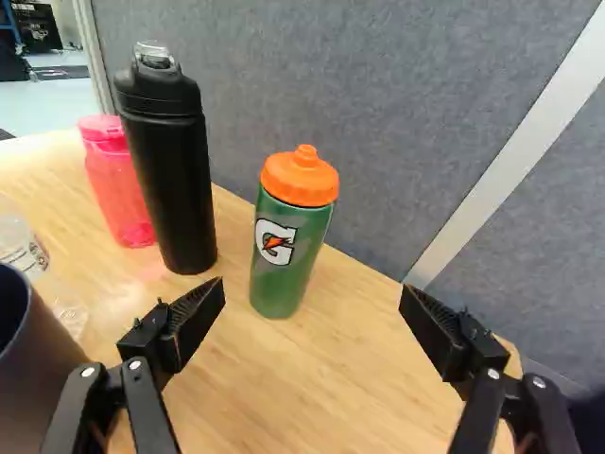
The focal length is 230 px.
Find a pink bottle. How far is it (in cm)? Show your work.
Position in the image: (118, 184)
Endpoints: (94, 115), (134, 247)
Span in the image = sqrt((134 - 94)^2 + (247 - 115)^2) = 138 px
Physical span: about 17.4 cm
Distance = focal length * physical span / span in the image = 230 * 17.4 / 138 = 29.0 cm
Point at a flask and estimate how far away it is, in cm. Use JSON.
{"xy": [171, 181], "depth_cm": 22.9}
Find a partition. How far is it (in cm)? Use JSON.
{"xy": [359, 113], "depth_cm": 32.7}
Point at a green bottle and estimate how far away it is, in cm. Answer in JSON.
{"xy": [290, 248], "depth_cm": 21.2}
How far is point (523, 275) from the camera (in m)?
0.329
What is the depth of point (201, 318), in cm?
14.6
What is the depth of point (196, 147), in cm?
22.4
